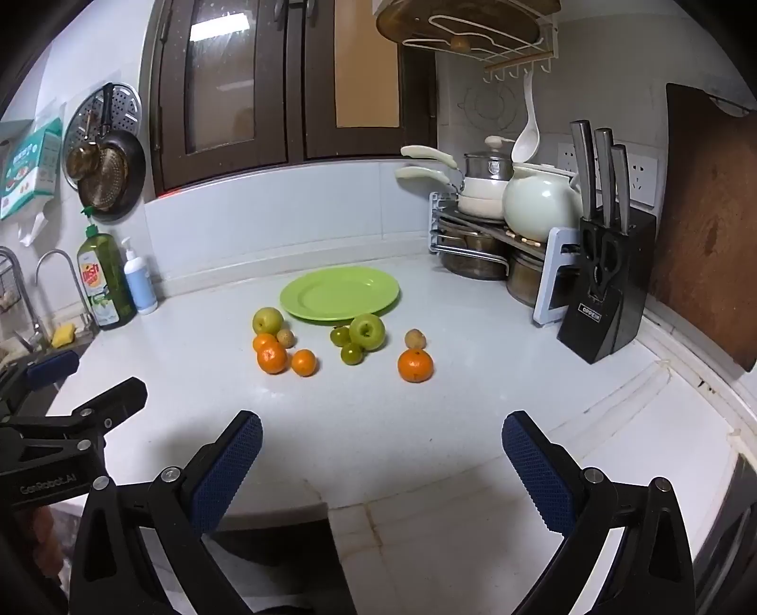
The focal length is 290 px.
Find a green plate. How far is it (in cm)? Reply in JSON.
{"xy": [337, 293], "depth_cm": 55.2}
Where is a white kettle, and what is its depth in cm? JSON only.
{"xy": [542, 195], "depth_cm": 36.9}
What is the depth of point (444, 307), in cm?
50.4
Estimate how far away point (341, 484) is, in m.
0.23
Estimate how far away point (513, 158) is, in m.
0.48
